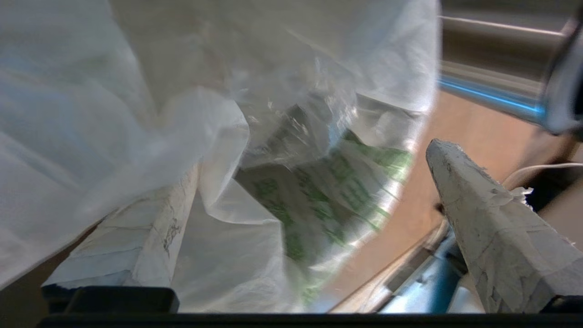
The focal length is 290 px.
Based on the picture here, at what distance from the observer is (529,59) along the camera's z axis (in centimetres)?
21.7

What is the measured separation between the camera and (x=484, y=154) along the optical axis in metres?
1.007

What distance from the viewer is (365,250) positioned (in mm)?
917

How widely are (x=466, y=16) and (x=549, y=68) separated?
79 millimetres

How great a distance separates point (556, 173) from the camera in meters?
1.388

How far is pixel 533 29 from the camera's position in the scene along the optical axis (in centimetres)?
20.7

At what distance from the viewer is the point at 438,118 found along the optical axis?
746 millimetres

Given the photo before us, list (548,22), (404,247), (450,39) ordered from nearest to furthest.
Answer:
(548,22)
(450,39)
(404,247)

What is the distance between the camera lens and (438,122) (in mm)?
760

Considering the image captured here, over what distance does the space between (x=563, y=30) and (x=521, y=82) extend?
0.044 m

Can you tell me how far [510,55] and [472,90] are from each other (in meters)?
0.053

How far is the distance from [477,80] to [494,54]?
0.030 meters

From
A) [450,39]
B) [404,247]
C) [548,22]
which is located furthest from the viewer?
[404,247]

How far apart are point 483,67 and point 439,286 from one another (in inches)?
53.38

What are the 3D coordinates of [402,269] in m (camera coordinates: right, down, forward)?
(0.433, 0.423, 1.162)

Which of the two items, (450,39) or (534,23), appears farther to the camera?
(450,39)

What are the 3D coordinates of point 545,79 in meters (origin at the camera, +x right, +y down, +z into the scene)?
(0.183, -0.060, 0.212)

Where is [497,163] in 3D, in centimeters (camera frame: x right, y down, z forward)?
(77.5, 0.2, 111.3)

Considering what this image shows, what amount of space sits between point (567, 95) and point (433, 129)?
55.5cm

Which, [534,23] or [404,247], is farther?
[404,247]

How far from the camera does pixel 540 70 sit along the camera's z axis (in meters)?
0.212

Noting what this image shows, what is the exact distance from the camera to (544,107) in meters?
0.228
